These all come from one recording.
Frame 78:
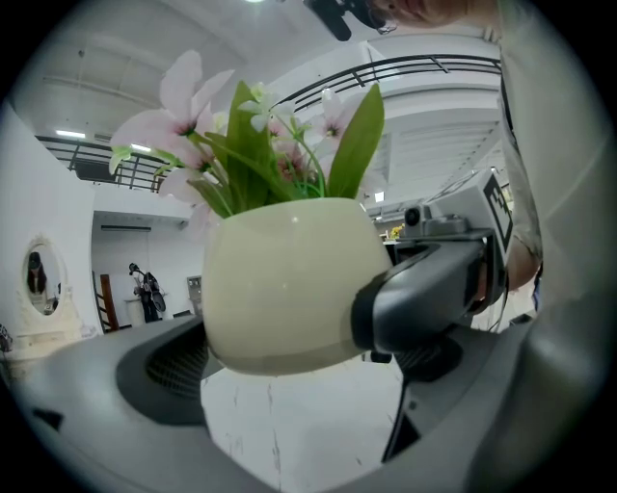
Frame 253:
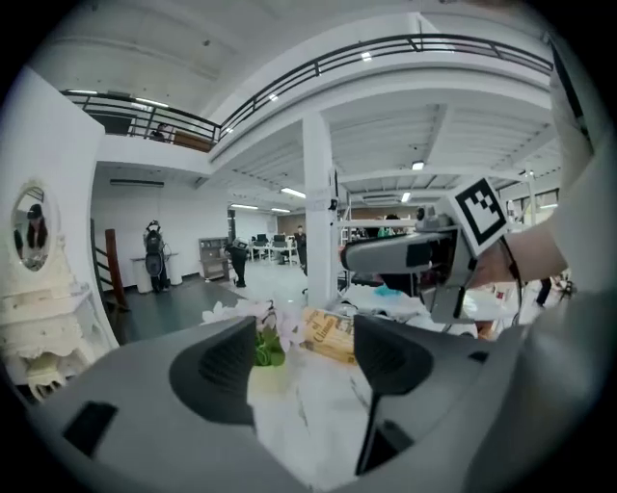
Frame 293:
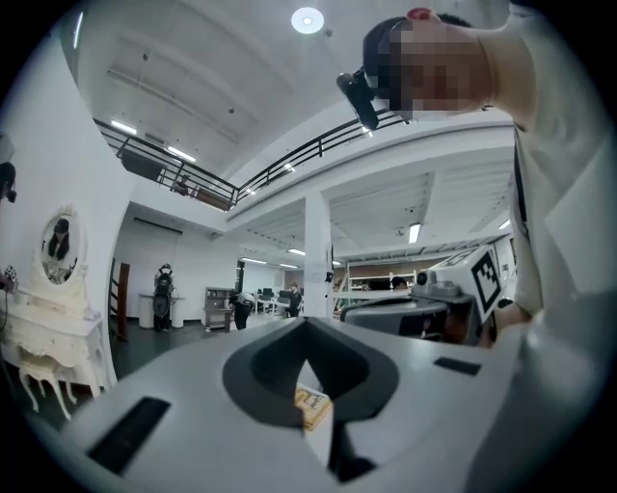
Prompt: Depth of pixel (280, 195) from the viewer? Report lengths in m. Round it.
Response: Approximately 2.1 m

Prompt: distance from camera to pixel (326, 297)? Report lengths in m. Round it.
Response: Approximately 1.4 m

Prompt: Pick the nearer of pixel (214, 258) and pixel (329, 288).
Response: Pixel (329, 288)

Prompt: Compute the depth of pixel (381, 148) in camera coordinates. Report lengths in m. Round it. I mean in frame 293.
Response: Approximately 1.4 m

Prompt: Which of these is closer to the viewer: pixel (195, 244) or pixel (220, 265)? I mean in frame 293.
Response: Pixel (195, 244)

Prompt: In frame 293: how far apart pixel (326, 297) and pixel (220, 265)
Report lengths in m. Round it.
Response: Approximately 3.8 m

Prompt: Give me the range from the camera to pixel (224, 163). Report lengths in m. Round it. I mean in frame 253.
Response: Approximately 2.1 m

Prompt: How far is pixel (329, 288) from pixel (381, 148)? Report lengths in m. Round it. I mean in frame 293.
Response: Approximately 1.7 m

